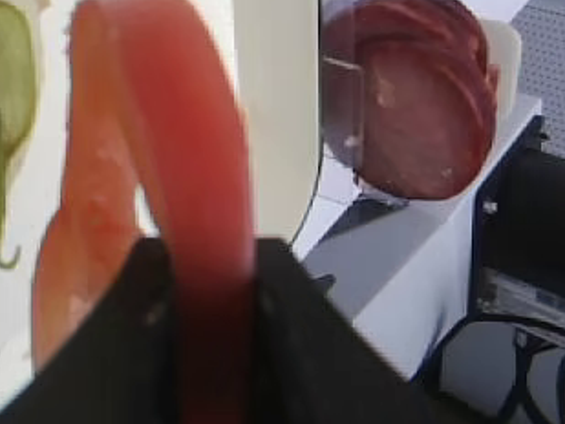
Estimate depth: the spot at column 260, row 337. Report lengths in metres.
0.098 m

Estimate depth: the spot at column 562, row 269. Report lengths in metres.
0.471 m

Estimate depth: the spot at column 191, row 52. Report lengths in metres.
0.104 m

Estimate depth: the spot at column 505, row 375. Report lengths in metres.
0.569 m

Estimate depth: the spot at column 311, row 375. Report lengths in metres.
0.084 m

